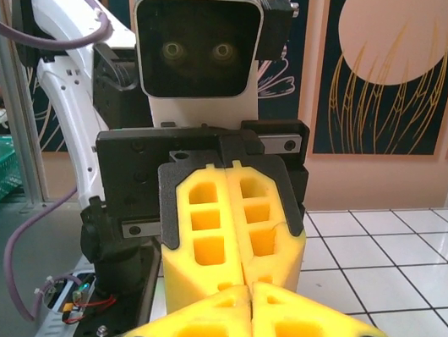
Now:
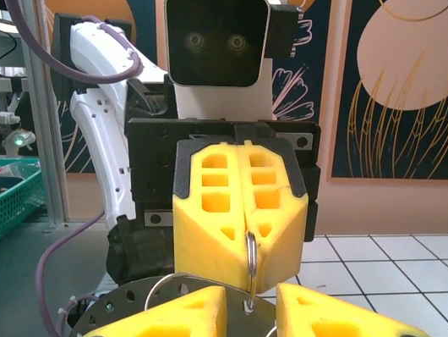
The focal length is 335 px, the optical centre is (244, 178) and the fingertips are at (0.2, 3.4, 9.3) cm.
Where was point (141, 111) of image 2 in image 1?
[109, 82]
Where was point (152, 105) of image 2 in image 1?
[121, 75]
